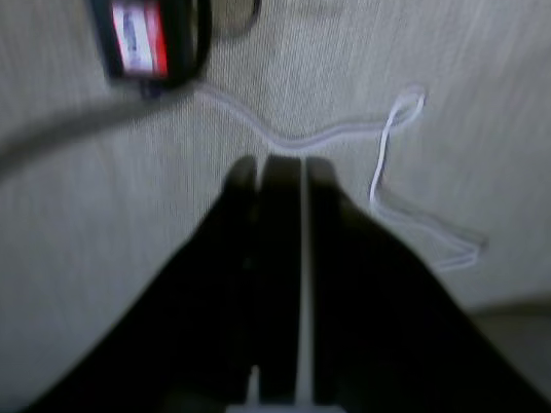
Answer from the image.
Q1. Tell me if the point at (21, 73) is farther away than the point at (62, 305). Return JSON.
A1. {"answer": false}

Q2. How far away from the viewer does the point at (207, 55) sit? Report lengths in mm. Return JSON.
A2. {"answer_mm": 676}

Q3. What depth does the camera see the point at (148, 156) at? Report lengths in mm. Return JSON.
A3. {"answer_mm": 817}

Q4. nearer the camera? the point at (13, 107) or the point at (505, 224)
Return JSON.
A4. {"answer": "point at (13, 107)"}

